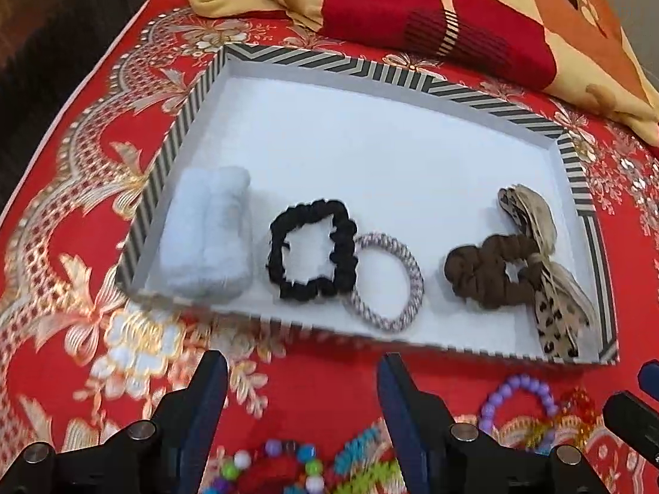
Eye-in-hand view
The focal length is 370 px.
If a zoomed-in crop is centered on the brown scrunchie at column 476, row 273 and I want it on the black scrunchie at column 296, row 216 instead, which way do I slide the crop, right or left?
left

If the picture were mirrored top-to-bottom, would the black scrunchie at column 296, row 216 then sit nearer the bottom edge than the beige bow?
yes

If the brown scrunchie at column 476, row 273 drifted to the right in the image, would it gain clearance from the black scrunchie at column 296, row 216?
yes

